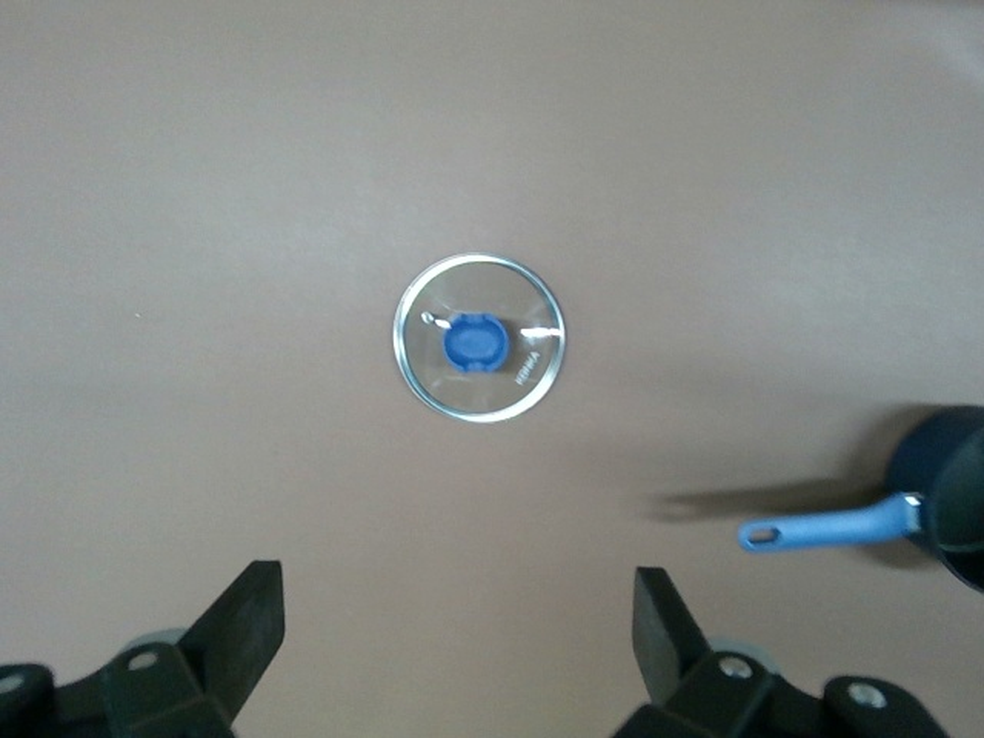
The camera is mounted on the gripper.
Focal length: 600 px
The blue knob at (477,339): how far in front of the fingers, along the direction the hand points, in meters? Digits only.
0.403
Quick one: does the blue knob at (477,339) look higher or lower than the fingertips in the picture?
Higher
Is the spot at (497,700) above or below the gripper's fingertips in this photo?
Below
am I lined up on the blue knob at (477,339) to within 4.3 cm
Nope
